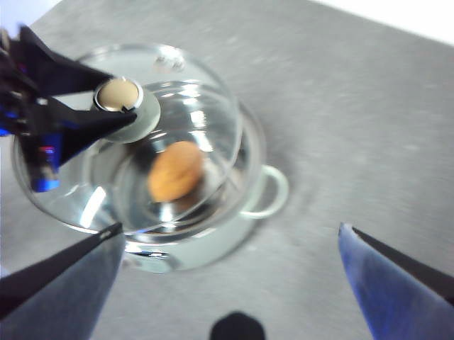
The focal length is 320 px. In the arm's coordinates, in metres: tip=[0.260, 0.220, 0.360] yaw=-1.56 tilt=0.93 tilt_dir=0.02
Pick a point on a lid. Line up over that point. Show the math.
Lid: pixel (177, 156)
Spot straight below the gripper: (231, 325)
Gap right in the picture ≈ -0.073 m
Gap up in the picture ≈ 0.190 m
Picture right, in the arm's axes = (cos(yaw), sin(yaw)) = (cos(-1.56), sin(-1.56)) = (0.011, -1.000)
Picture up, in the arm's axes = (-sin(yaw), cos(yaw)) = (1.000, 0.011)
Move = gap right * picture right + gap up * picture up = -0.073 * (0.011, -1.000) + 0.190 * (1.000, 0.011) = (0.189, 0.075) m
New position = tip + move = (0.260, 0.220) + (0.189, 0.075) = (0.449, 0.295) m
Length of the move = sqrt(0.189^2 + 0.075^2) = 0.203 m
Lined up before the move (within 0.02 m)? 0.203 >= 0.02, so no
